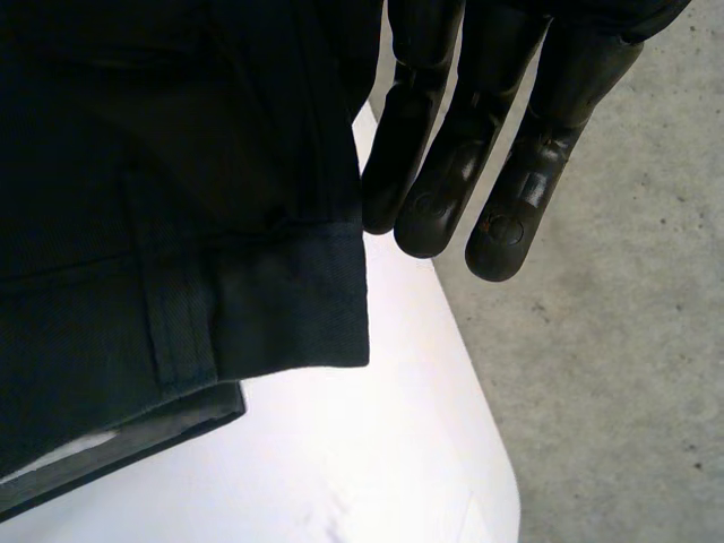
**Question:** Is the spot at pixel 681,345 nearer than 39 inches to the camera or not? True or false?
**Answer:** true

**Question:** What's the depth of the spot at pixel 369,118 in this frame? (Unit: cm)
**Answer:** Estimated at 56.2 centimeters.

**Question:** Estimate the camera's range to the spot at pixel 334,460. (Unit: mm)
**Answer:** The depth is 267 millimeters.

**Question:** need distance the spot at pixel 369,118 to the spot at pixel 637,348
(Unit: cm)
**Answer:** Around 42.6 centimeters.

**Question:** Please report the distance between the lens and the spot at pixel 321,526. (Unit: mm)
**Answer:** 240 millimeters or so.

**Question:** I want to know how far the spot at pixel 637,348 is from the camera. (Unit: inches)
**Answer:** The camera is 20.4 inches from the spot at pixel 637,348.

